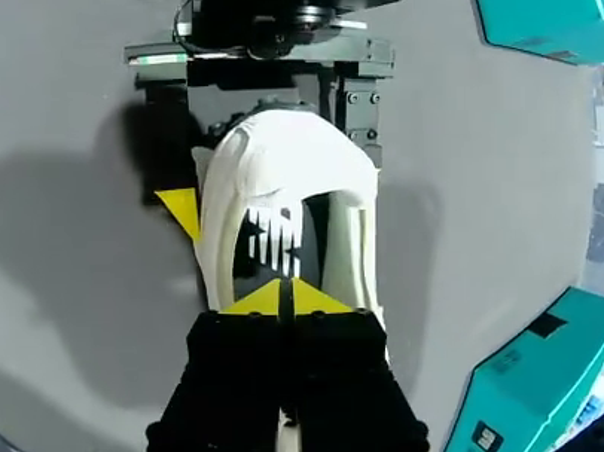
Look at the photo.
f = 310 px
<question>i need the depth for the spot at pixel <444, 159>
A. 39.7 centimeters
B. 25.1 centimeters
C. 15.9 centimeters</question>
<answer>B. 25.1 centimeters</answer>
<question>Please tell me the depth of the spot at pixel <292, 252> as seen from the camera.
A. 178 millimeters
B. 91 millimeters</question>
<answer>A. 178 millimeters</answer>
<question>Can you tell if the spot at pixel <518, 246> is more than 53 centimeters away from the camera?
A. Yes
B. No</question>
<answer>B. No</answer>
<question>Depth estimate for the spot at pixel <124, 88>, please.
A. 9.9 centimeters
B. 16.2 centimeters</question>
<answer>B. 16.2 centimeters</answer>
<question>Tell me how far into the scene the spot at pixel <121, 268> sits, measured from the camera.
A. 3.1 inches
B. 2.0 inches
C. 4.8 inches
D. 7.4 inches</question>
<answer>D. 7.4 inches</answer>
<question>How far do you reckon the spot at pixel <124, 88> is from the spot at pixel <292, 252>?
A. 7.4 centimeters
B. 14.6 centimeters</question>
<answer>B. 14.6 centimeters</answer>
